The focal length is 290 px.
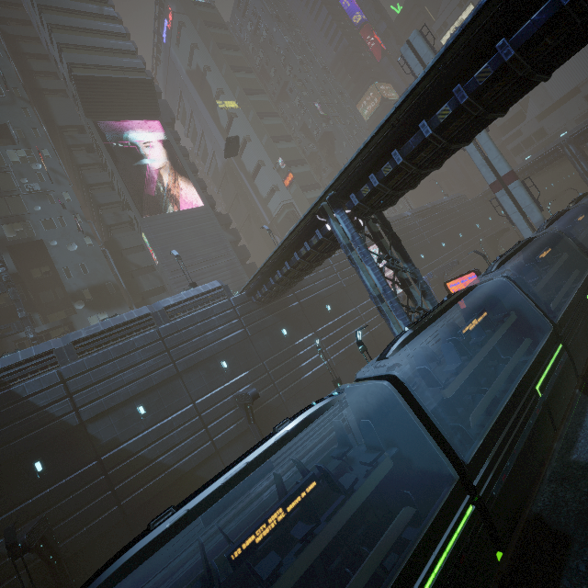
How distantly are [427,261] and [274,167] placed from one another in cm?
3653

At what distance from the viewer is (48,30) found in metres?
35.9

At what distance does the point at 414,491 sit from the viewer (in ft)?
26.5

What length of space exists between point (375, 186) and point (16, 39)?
57.6 metres

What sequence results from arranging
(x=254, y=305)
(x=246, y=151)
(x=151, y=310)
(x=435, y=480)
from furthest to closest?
1. (x=246, y=151)
2. (x=254, y=305)
3. (x=151, y=310)
4. (x=435, y=480)

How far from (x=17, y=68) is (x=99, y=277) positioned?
32589 mm

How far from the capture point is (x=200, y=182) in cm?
4434

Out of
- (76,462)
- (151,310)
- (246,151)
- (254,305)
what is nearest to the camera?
(76,462)

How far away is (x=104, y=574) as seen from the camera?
15.0 feet

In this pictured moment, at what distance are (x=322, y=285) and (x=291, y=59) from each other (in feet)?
219

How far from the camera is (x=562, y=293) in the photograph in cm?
1362

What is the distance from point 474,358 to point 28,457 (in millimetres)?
22642

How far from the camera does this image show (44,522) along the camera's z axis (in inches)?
598

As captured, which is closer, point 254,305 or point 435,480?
point 435,480

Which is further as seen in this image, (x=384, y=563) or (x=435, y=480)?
(x=435, y=480)

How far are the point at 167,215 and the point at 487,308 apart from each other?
3565 centimetres

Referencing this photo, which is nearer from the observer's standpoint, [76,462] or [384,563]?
[384,563]

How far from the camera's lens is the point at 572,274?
1502 cm

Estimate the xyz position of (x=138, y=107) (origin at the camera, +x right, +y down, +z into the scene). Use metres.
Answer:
(-20.86, -25.04, 39.38)

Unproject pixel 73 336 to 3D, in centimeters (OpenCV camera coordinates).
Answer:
(-1464, 284, 1956)

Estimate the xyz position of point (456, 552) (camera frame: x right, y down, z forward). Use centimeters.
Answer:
(341, 543, 618)

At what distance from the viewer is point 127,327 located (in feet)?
68.8

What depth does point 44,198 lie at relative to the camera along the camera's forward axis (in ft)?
107
